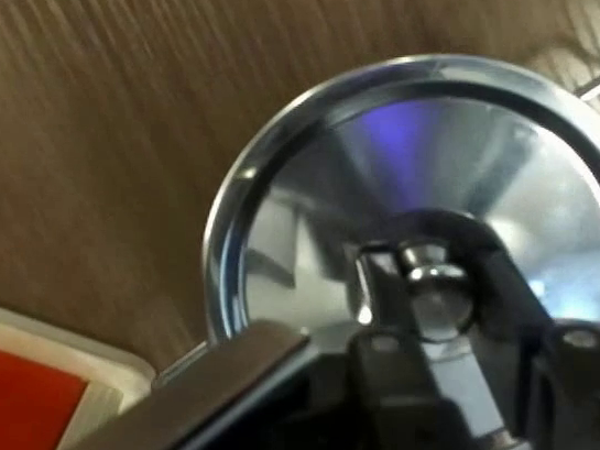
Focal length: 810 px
Of the two, point (x=283, y=421) and the silver lid at pixel (x=319, y=177), the farther is the silver lid at pixel (x=319, y=177).
The range from the camera to point (x=128, y=46) is 201mm.
The z-distance from the camera to point (x=259, y=117) is 205mm.
The straight-line distance between the silver lid at pixel (x=319, y=177) and point (x=128, y=46) is 59mm.
The image puts point (x=446, y=404) at a depth of 110mm.
Measured from the camera, point (x=43, y=275) is 221mm away.
Out of point (x=285, y=196) and point (x=106, y=346), the one further from the camera is point (x=106, y=346).
